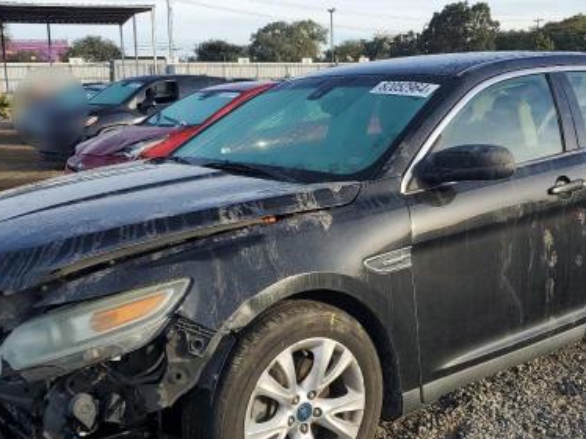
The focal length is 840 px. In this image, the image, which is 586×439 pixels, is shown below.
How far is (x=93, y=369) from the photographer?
2.80m

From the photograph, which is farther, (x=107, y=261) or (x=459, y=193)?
(x=459, y=193)

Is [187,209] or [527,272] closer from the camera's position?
[187,209]

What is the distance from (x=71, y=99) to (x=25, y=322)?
13.5 meters

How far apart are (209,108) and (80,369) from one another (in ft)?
27.4

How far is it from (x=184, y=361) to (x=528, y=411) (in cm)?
193

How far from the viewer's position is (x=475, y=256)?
3.57 metres

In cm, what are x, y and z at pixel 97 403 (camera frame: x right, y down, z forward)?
(-65, 61, 278)

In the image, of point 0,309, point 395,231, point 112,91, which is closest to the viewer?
point 0,309

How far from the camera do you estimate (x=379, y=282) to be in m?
3.26

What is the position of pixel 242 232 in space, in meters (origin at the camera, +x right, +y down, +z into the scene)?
(-0.18, 0.05, 3.06)

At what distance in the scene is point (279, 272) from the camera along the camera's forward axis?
3019 mm

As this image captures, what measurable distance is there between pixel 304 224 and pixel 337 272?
22cm

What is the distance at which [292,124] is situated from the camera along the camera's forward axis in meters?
4.20

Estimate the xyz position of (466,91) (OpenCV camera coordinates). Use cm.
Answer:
(78, -57, 378)

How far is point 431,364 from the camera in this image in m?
3.45

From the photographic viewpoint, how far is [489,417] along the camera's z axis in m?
3.88

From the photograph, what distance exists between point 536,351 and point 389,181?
3.82 ft

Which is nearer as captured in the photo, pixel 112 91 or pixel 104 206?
pixel 104 206

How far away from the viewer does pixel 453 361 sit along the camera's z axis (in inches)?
139

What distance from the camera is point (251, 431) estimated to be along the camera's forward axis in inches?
118

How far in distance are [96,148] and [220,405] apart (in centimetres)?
744

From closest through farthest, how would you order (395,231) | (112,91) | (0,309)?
(0,309)
(395,231)
(112,91)
